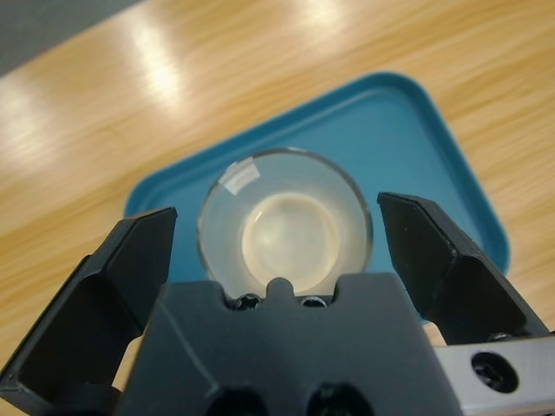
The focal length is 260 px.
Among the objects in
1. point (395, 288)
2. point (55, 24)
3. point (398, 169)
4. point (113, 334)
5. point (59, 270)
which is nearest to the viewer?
point (395, 288)

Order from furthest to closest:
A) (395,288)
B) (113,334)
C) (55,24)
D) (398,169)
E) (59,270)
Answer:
1. (55,24)
2. (59,270)
3. (398,169)
4. (113,334)
5. (395,288)

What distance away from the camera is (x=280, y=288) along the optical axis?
0.061 meters

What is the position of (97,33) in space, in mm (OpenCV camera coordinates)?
(-166, -172, 225)

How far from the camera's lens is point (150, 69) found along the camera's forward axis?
0.214 m

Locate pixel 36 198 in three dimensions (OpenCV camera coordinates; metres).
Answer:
(-0.209, -0.023, 0.215)

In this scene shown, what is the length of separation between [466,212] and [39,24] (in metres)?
1.920

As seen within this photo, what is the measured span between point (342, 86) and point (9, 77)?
309mm

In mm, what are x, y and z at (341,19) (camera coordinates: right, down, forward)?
(46, -162, 201)

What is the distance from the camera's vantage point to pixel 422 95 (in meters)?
0.178

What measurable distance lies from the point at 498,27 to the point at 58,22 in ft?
5.814

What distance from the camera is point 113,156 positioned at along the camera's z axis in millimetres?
210

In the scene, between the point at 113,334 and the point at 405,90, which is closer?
the point at 113,334

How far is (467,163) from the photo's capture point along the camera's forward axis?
16.9 centimetres

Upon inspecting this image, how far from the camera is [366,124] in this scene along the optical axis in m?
0.189

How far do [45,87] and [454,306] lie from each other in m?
0.339

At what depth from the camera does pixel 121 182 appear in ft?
0.680

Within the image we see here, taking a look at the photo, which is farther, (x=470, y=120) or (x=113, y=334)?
(x=470, y=120)

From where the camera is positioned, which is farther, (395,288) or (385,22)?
(385,22)

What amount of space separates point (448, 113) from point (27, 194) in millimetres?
345

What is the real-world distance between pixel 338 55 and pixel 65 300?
8.80 inches

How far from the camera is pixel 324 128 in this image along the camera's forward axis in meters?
0.192

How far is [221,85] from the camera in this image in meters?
0.206
